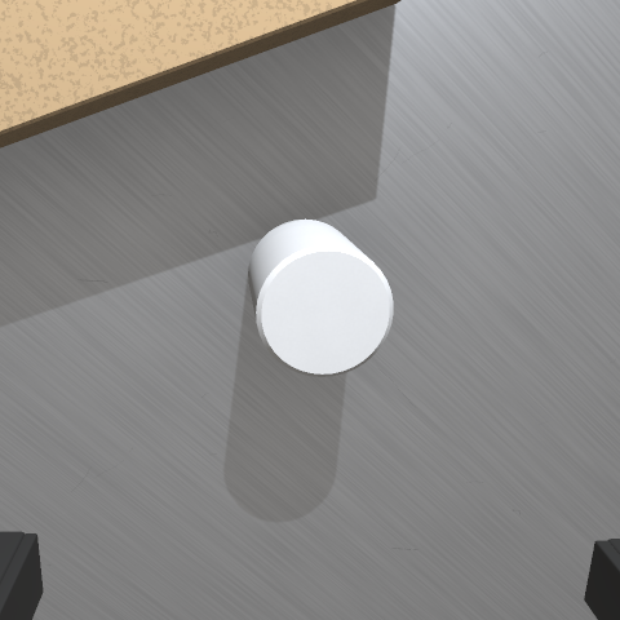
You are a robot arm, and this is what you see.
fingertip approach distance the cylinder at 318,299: 3.6in
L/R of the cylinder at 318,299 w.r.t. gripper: Right
